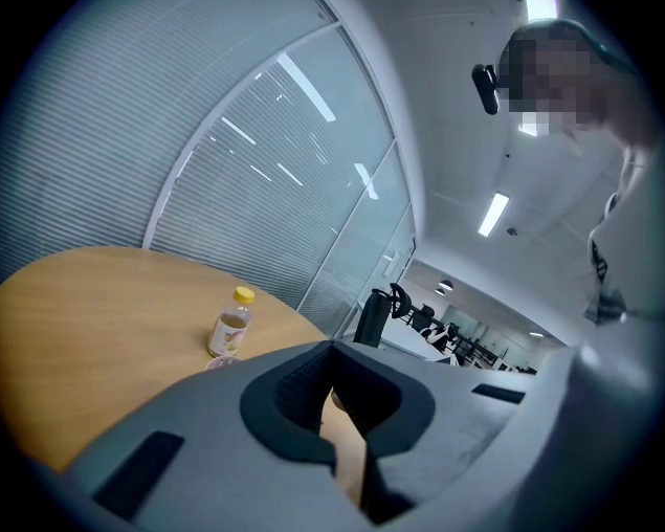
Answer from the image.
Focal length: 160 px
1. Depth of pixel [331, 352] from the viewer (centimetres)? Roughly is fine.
approximately 10 cm
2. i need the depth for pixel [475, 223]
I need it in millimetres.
approximately 2768 mm
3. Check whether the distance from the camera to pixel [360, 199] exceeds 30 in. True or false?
true
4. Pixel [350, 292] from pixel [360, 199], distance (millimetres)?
approximately 1140 mm
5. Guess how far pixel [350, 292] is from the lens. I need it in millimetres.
approximately 1983 mm
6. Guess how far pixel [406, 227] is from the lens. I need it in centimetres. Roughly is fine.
approximately 254 cm
